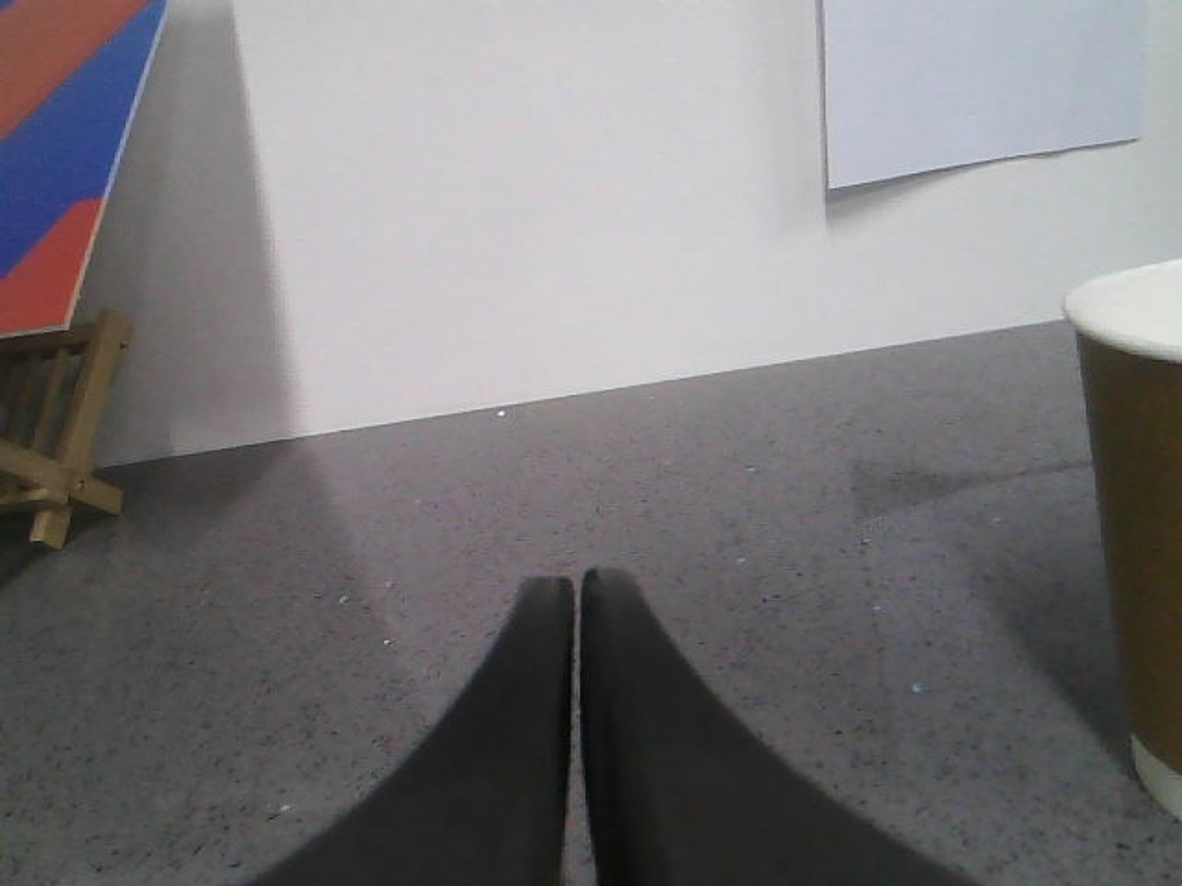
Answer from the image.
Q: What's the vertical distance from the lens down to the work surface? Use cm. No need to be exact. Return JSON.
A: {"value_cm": 19}
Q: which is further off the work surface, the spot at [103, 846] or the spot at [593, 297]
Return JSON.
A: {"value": "spot at [593, 297]"}
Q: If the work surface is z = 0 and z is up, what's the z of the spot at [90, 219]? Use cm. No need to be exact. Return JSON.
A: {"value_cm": 19}
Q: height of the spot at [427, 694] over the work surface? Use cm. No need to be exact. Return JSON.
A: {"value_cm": 0}
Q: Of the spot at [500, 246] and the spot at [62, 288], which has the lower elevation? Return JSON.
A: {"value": "spot at [500, 246]"}
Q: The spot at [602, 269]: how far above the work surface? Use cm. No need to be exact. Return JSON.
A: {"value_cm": 9}
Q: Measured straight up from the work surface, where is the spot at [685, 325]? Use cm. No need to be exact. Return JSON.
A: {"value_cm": 4}
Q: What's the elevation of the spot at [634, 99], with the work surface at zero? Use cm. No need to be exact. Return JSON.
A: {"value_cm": 19}
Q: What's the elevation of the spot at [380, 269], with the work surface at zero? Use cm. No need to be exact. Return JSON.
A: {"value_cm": 11}
